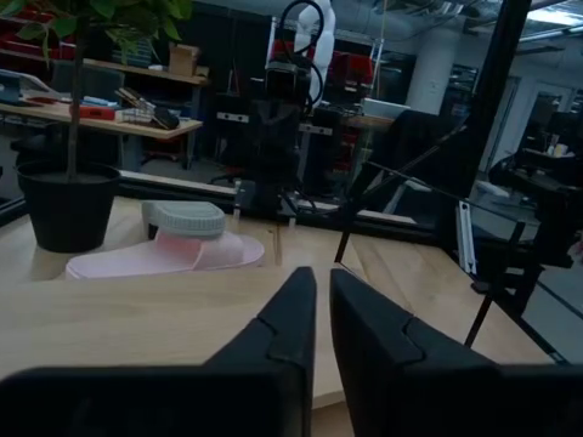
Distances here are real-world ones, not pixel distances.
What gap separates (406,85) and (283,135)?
4332mm

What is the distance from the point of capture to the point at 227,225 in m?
0.719

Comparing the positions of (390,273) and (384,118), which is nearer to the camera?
(390,273)

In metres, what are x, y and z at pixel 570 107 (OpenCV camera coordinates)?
(2.978, -1.188, 4.208)

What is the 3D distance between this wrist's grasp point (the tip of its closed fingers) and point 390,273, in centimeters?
56.4

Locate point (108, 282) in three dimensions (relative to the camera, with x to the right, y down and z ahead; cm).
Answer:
(-17.2, 6.0, 36.5)

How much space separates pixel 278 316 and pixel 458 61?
4942 millimetres

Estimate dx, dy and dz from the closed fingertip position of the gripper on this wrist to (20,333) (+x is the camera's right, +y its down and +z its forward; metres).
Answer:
(-0.201, 0.061, 0.163)

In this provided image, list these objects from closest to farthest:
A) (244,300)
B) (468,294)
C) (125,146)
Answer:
(244,300), (468,294), (125,146)

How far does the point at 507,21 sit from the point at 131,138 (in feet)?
7.680

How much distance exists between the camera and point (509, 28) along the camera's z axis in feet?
2.224

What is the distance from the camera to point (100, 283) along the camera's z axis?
36.0cm

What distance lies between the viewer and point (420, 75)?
4.421 meters

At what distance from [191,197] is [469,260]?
0.561m

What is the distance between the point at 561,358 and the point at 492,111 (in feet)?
1.465

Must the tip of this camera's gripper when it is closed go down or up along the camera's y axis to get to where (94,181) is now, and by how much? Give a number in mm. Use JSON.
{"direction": "up", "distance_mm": 72}

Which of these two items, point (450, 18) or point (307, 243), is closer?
point (307, 243)

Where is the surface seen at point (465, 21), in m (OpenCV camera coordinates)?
(1.852, -2.100, 4.192)

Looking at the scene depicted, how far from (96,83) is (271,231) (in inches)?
105.29

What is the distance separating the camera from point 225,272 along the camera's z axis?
0.430 m

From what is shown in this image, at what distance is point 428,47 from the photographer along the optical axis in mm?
4325

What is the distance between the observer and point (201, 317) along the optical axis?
0.339m

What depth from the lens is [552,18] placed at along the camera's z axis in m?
4.286

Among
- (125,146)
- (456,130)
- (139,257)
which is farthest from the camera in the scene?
(125,146)

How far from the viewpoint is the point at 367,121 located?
9.692ft

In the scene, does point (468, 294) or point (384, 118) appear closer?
point (468, 294)

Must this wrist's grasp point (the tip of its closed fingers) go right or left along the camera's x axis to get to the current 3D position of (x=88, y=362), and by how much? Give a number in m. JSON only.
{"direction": "left", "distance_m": 0.147}
